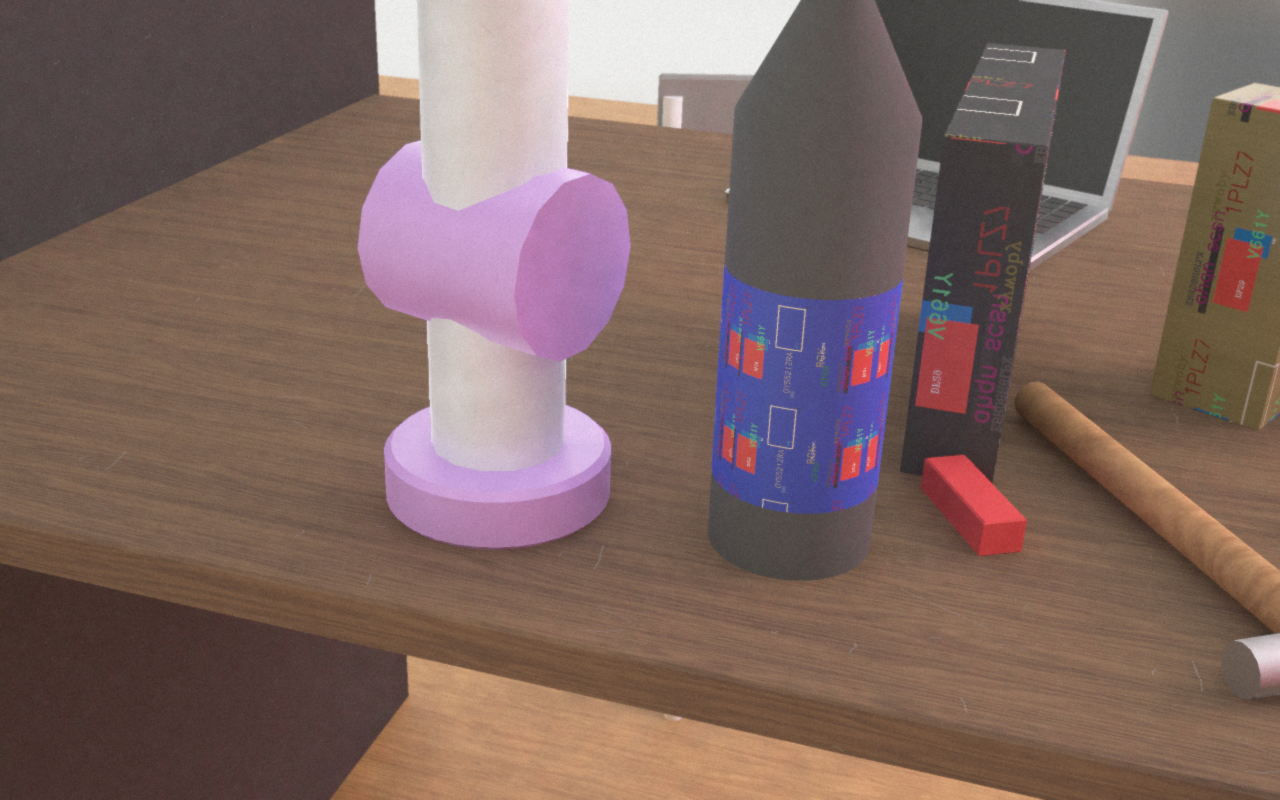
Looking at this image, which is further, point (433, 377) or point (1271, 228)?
point (1271, 228)

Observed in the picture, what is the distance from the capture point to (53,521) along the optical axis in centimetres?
73.5

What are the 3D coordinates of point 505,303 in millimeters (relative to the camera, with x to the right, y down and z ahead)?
(-65, -46, 658)

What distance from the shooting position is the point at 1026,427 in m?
0.878

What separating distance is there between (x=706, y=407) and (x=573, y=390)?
8.9cm

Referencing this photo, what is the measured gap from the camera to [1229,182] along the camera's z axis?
2.790 ft

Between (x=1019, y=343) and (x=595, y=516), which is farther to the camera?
(x=1019, y=343)

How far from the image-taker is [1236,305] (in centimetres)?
87.0

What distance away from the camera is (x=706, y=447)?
2.751ft

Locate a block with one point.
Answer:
[973, 505]

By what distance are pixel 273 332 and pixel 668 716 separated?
1181 millimetres

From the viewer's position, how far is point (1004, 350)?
76.7 centimetres

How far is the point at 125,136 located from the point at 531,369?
67.2 cm

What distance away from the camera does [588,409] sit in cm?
88.1

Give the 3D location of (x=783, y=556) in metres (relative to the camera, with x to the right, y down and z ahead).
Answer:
(0.073, 0.080, 0.702)

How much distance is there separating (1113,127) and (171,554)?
944 millimetres

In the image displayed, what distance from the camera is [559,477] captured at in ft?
2.381

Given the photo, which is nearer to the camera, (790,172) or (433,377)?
(790,172)
